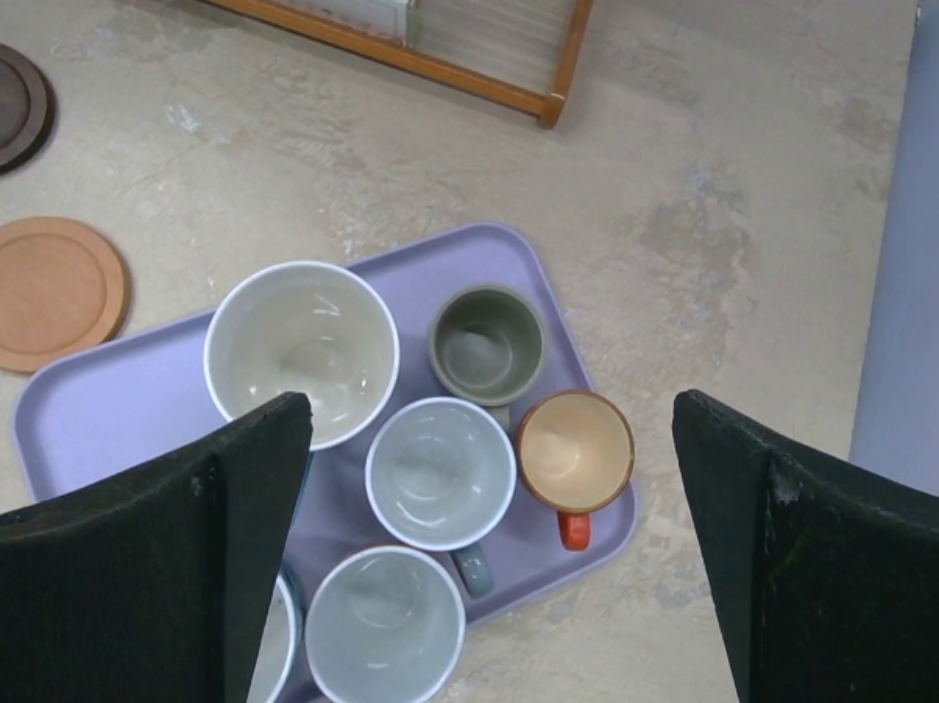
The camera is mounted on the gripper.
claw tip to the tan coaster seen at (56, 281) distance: 0.318 m
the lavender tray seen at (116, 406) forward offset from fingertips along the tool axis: 0.101 m
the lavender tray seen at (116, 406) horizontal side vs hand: Left
